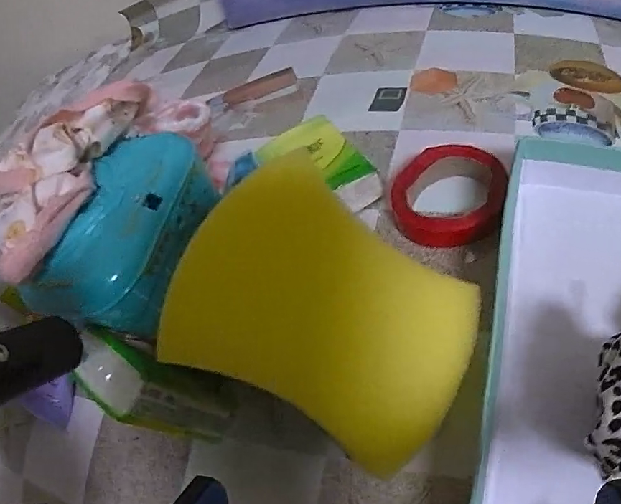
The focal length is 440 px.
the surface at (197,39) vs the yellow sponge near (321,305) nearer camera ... the yellow sponge near (321,305)
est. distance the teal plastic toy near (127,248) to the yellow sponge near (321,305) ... 7.2 cm
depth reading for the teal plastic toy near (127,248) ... 14.4 cm
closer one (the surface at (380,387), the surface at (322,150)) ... the surface at (380,387)
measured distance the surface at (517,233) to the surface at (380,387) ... 10.8 cm
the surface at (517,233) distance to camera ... 18.6 cm
